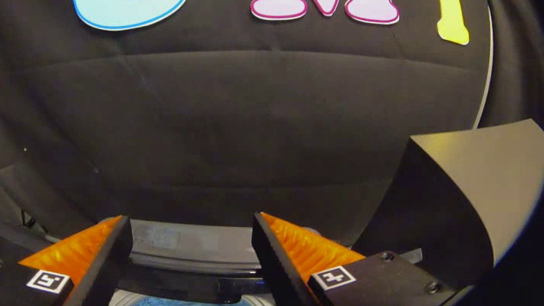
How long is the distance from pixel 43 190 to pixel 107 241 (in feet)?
2.80

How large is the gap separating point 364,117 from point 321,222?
39.1 cm

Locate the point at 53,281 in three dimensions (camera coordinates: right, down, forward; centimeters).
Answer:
(-6.9, 5.9, 5.3)

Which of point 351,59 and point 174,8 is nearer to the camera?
point 174,8

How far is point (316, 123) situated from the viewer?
57.9 cm

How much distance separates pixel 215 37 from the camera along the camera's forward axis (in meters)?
0.44

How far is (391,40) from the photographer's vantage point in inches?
19.71

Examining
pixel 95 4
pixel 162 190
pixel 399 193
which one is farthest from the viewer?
pixel 162 190

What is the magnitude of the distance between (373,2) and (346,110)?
0.30m

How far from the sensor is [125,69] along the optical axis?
0.44 meters

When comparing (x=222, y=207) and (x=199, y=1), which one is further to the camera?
(x=222, y=207)

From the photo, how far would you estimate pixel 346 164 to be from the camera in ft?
2.16

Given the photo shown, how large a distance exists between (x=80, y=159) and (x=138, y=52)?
0.39 meters

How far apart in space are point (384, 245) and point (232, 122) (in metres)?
0.42

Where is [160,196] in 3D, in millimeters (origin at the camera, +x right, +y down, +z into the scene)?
(-297, 147, 637)

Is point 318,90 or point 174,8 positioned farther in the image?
point 318,90

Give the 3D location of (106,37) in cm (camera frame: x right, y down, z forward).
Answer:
(-33.8, -28.1, 39.1)

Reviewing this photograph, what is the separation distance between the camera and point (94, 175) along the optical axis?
575 millimetres

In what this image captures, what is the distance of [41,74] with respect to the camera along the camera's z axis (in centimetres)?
39.3

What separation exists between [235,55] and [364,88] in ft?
1.03

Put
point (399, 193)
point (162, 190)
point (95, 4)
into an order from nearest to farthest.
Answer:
point (399, 193), point (95, 4), point (162, 190)

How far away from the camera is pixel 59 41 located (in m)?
0.36

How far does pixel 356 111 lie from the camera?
1.903 ft
